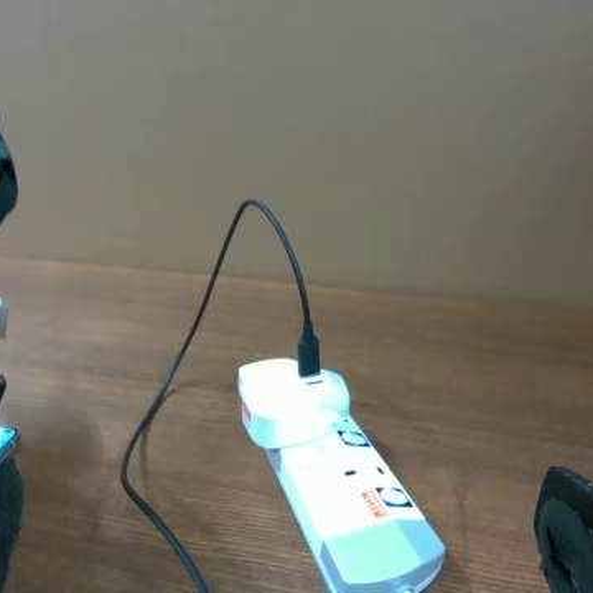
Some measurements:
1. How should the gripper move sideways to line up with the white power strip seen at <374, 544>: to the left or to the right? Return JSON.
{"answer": "right"}
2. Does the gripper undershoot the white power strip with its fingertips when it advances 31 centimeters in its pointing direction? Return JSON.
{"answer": false}
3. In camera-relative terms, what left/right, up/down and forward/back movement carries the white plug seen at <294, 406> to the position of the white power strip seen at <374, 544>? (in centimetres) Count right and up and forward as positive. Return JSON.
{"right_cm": 4.1, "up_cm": -6.1, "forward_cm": -5.8}
